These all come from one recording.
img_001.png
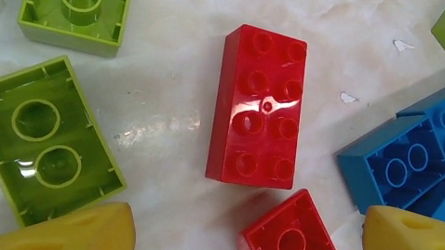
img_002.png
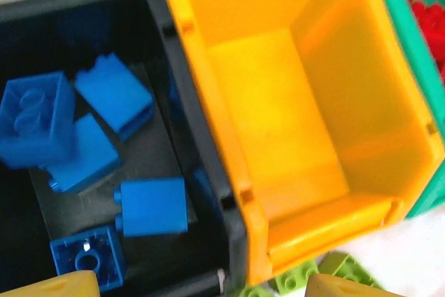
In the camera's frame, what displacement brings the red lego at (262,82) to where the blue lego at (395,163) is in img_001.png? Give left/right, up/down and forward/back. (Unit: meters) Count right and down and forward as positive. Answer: (0.064, 0.038, 0.025)
